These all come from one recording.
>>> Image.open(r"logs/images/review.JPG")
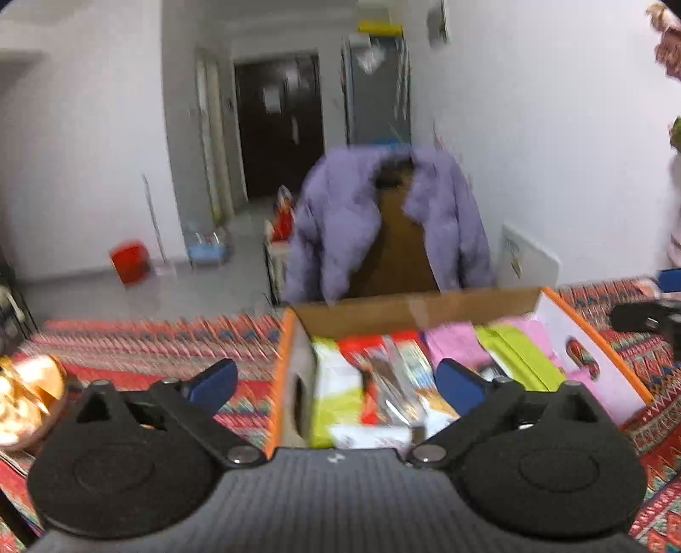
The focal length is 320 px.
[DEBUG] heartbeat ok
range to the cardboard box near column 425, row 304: 35.9 centimeters.
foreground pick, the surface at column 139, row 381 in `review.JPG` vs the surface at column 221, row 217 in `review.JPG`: The surface at column 139, row 381 in `review.JPG`.
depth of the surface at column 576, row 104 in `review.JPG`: 67.2 centimeters.
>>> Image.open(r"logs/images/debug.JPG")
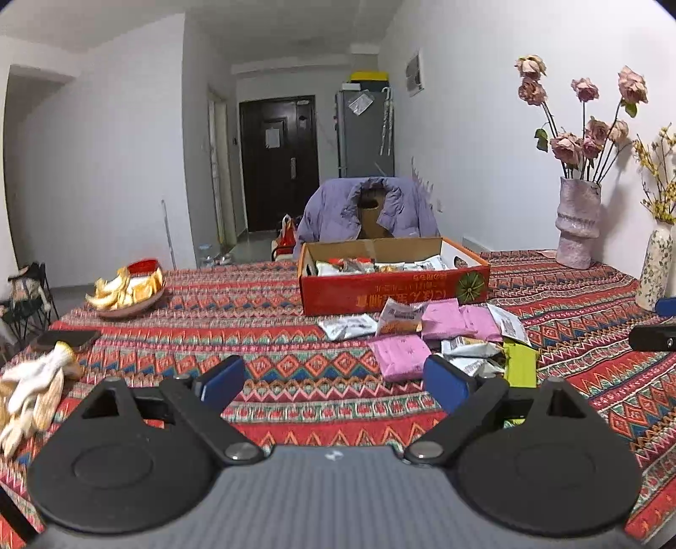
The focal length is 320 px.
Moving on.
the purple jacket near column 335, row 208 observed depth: 135.9 centimeters.
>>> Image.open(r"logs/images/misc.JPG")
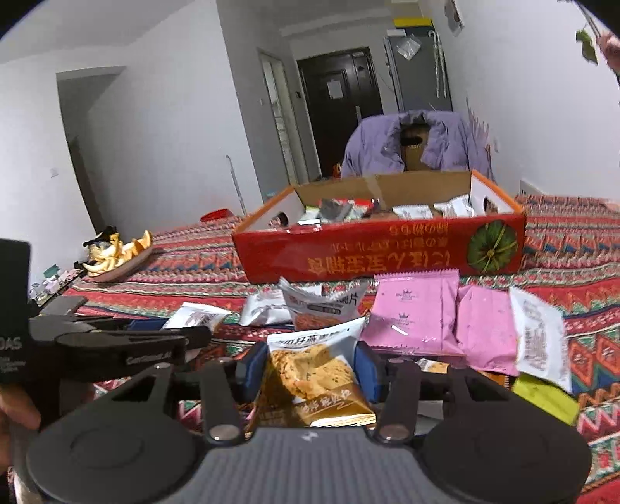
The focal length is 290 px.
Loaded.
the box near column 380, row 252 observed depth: 28.8 centimeters.
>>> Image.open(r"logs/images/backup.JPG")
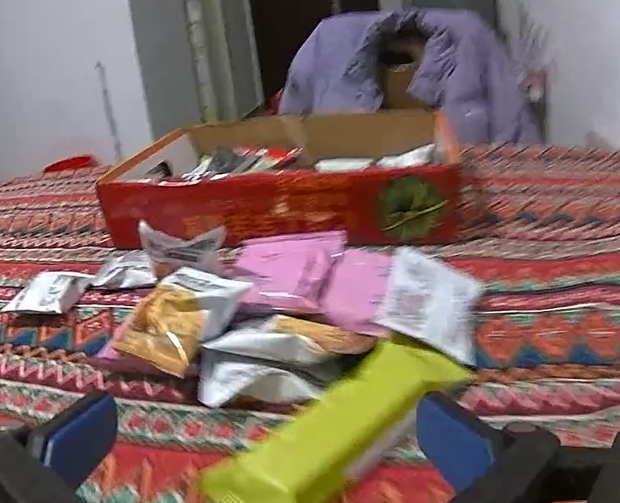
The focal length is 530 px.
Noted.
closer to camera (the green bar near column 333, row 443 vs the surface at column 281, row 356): The green bar near column 333, row 443.
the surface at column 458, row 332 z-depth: 30.8 centimeters.
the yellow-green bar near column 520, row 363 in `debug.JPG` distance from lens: 32.0 centimeters.
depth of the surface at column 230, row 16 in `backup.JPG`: 421.2 centimeters.
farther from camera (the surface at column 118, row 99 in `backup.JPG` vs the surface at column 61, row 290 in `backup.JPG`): The surface at column 118, row 99 in `backup.JPG`.
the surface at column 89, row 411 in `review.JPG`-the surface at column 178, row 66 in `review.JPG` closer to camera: The surface at column 89, row 411 in `review.JPG`.
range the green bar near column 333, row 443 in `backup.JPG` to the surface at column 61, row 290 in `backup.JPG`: 28.0 centimeters.
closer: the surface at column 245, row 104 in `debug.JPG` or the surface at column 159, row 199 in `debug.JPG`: The surface at column 159, row 199 in `debug.JPG`.
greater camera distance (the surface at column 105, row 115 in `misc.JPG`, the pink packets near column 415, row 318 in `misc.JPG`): The surface at column 105, row 115 in `misc.JPG`.
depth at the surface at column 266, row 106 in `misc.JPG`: 284.6 centimeters.
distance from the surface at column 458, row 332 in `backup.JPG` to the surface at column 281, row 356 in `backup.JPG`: 10.9 centimeters.
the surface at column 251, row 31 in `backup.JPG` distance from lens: 462.8 centimeters.
